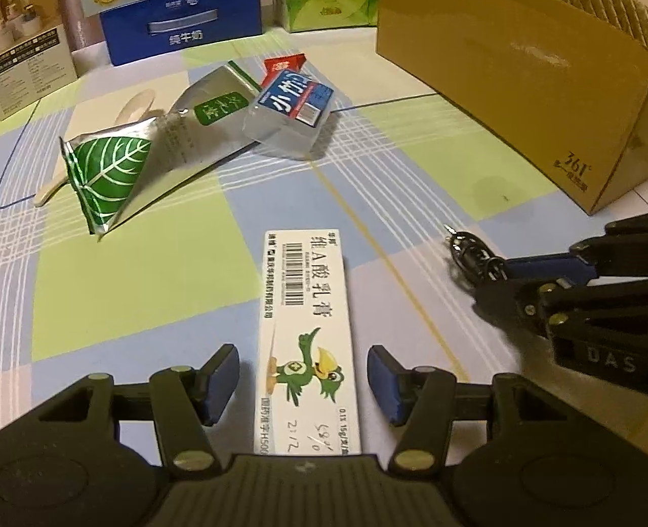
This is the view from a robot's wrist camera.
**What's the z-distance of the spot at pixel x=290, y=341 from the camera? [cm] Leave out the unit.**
14.8

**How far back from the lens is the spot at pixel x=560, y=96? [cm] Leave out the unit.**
23.2

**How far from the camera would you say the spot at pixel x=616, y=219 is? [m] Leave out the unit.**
0.255

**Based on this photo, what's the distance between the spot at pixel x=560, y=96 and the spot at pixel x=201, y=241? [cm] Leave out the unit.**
28.7

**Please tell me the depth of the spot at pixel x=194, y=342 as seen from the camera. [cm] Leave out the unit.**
18.0

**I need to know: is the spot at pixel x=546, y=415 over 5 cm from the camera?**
yep

